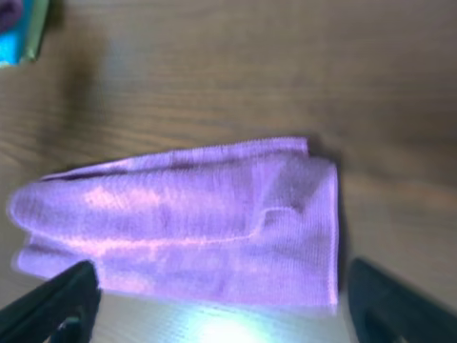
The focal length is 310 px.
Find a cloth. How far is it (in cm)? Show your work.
Position in the image: (203, 223)
Endpoints: (171, 298), (174, 152)
Size in pixels = √((174 − 171)² + (298 − 152)²) = 146 px
Physical size ≈ 12.3 cm
Distance = focal length × physical size ÷ size in pixels = 310 × 12.3 ÷ 146 = 26.1 cm
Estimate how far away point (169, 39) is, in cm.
31.3
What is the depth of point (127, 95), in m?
0.32
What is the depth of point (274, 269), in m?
0.21
